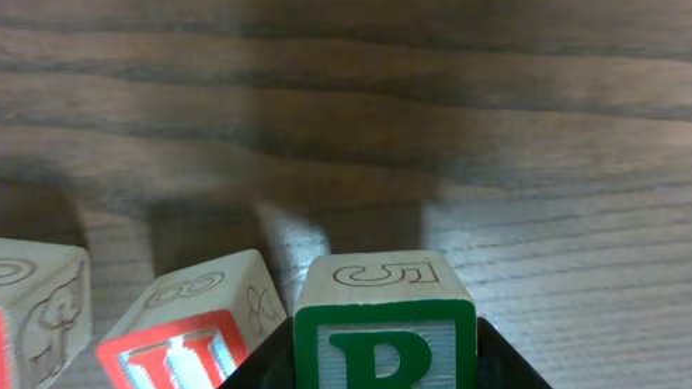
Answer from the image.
### Say whether the spot at (663, 232) sits closer to the lens than the spot at (418, 330) does.
[A] No
[B] Yes
[A]

### Is the spot at (313, 243) farther from the camera than the spot at (522, 371)?
[A] No
[B] Yes
[B]

### Is the distance from the camera to the spot at (643, 372) greater than the distance to the spot at (141, 6)?
[A] Yes
[B] No
[A]

### Distance between the spot at (458, 93) and the spot at (522, 371) please
[A] 6.7 cm
[B] 13.1 cm
[C] 50.1 cm
[D] 25.6 cm
[A]

### What is the distance between the camera and the spot at (458, 93)?
[A] 20.4 cm
[B] 6.0 cm
[C] 37.6 cm
[D] 11.0 cm
[D]

